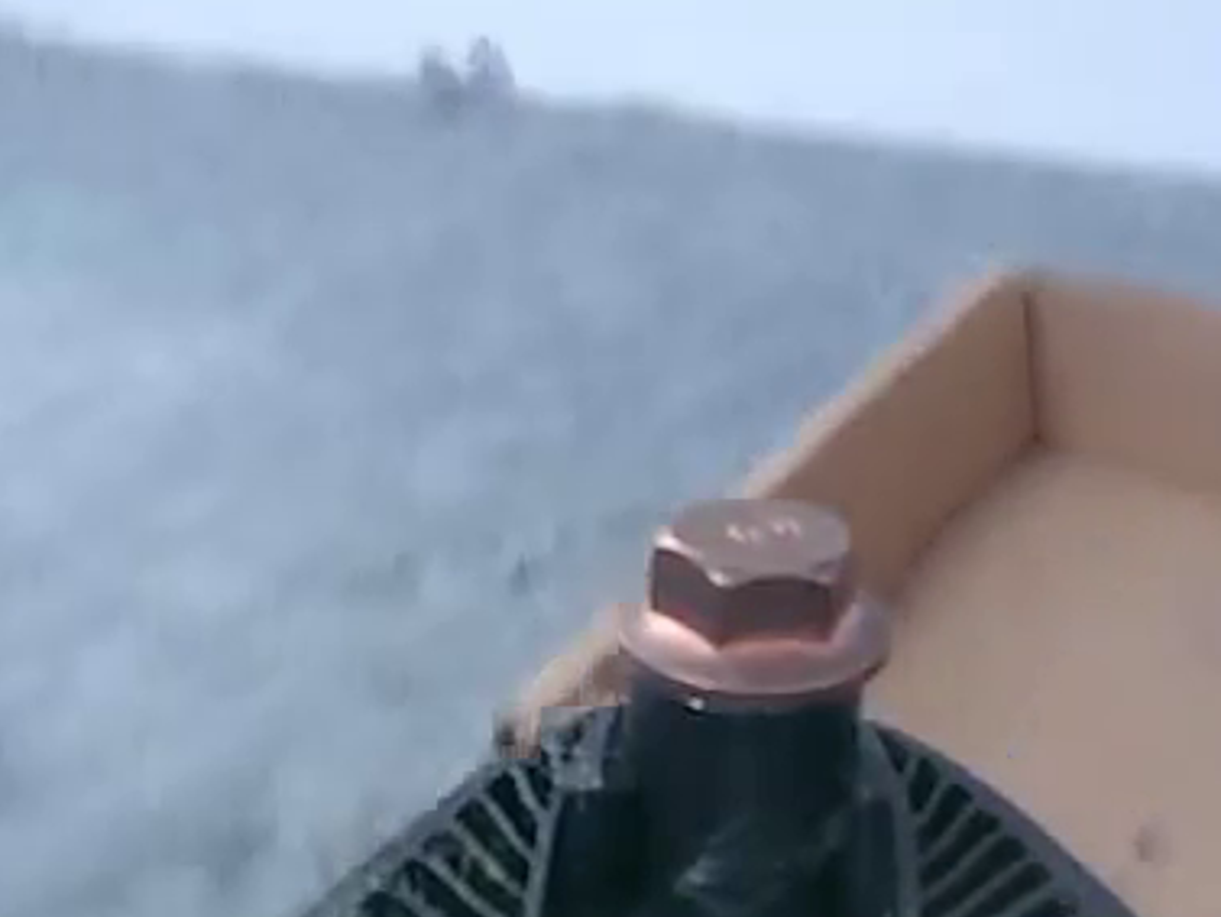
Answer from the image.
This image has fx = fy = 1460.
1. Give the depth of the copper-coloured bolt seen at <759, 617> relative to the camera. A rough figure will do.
Roughly 11 centimeters.
